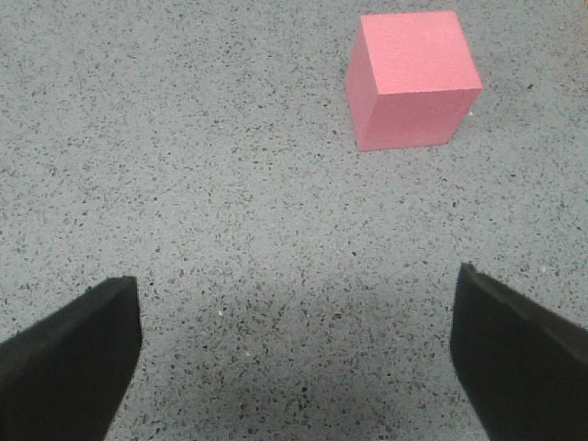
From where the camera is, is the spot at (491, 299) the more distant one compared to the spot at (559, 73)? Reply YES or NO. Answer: NO.
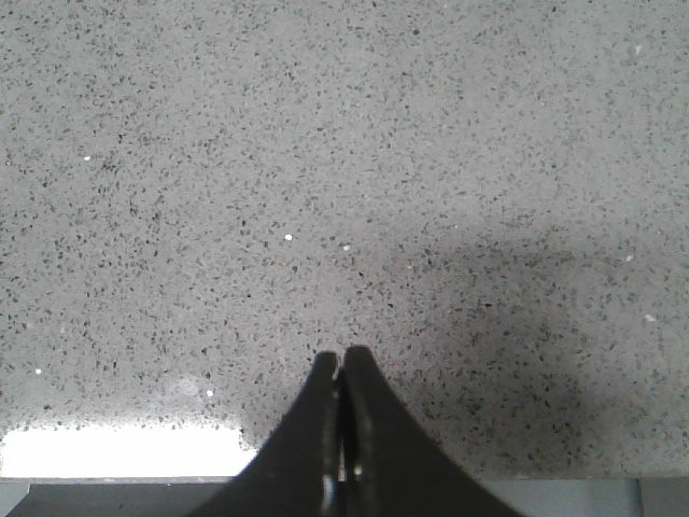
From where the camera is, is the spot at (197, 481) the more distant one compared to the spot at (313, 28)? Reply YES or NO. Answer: NO.
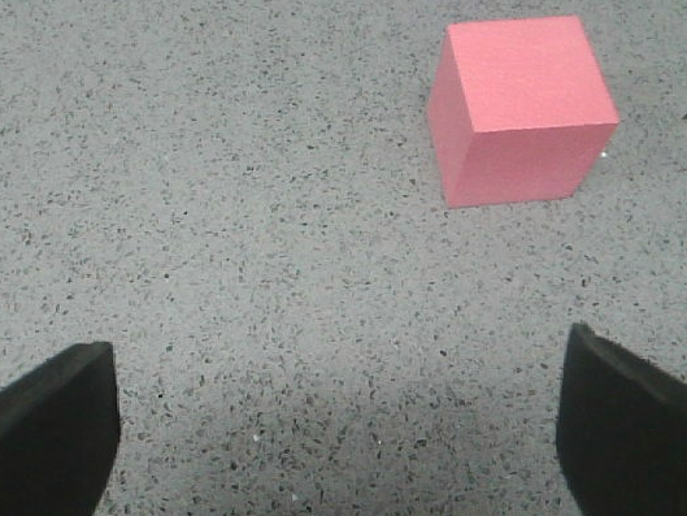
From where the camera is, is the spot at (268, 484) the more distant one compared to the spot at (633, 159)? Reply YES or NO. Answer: NO.
